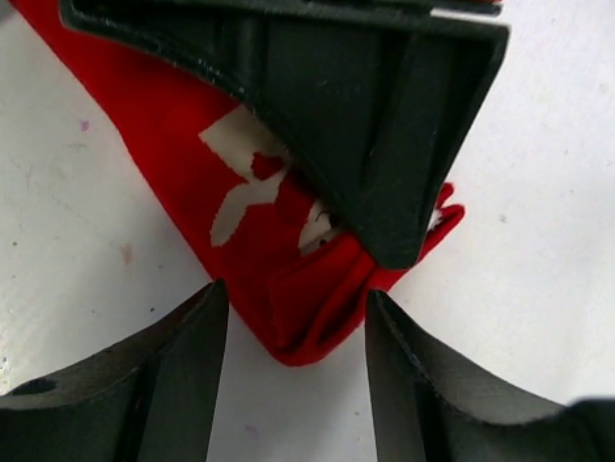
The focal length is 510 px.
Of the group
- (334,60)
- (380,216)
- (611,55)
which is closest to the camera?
(334,60)

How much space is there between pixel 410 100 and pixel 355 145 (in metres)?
0.018

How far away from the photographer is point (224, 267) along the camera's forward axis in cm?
16.3

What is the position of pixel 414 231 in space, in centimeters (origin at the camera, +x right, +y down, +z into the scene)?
(3.2, 0.0, 15.3)

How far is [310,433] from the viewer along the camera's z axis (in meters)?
0.170

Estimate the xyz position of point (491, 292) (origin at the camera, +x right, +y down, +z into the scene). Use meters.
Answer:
(0.075, 0.025, 0.207)

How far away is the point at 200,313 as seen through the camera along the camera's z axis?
0.389 feet

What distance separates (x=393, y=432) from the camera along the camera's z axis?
93 millimetres

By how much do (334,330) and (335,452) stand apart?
4.2cm

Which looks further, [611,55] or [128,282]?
[611,55]

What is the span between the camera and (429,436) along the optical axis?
65mm

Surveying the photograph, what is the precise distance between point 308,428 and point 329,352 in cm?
2.6

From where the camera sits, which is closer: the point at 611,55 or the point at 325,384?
the point at 325,384

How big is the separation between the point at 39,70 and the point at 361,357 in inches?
5.46

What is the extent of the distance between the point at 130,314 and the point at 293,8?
0.325 feet

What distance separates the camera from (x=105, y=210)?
15.5cm

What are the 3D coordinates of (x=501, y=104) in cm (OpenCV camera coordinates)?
(8.6, -5.6, 22.5)

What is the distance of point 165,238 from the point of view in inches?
6.34

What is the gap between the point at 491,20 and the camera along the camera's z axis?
229 millimetres

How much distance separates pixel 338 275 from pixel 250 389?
1.83 inches

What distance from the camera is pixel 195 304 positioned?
12.6cm

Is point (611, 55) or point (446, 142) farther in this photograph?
point (611, 55)

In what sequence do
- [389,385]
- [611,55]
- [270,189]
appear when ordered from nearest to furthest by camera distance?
[389,385] < [270,189] < [611,55]
